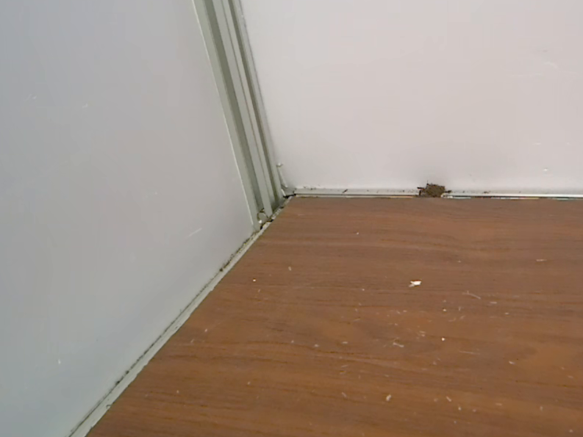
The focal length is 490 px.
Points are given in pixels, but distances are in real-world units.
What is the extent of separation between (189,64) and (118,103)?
8.5 cm

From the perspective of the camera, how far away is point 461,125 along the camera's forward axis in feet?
1.538

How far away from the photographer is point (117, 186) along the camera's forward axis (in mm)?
394

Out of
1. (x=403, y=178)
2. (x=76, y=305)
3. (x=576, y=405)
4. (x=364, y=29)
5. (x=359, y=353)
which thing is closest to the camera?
(x=576, y=405)

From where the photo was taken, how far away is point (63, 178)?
1.176 feet

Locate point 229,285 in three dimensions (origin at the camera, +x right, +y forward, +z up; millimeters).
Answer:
(-43, 393, -50)

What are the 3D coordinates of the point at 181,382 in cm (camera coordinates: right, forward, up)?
(-6.3, 30.9, -9.4)

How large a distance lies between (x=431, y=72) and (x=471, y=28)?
5.2 cm

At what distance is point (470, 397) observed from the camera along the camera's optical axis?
0.246m

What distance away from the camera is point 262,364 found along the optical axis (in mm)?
306

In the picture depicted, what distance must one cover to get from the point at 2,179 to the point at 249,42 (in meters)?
0.275

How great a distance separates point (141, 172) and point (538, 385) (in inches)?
12.63

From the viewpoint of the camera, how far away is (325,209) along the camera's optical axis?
1.560ft

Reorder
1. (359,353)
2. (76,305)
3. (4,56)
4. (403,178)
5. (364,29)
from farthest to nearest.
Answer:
(403,178) > (364,29) > (76,305) > (4,56) > (359,353)

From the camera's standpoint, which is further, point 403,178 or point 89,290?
point 403,178

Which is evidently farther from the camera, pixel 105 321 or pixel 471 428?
pixel 105 321

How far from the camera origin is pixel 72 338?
359 millimetres

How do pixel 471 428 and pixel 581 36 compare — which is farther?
pixel 581 36

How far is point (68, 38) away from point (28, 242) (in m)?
0.128

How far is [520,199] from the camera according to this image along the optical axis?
0.421 metres

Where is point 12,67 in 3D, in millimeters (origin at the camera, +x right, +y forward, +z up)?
(-158, 330, 81)

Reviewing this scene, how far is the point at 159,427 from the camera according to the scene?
0.922ft

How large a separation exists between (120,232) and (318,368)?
189 millimetres
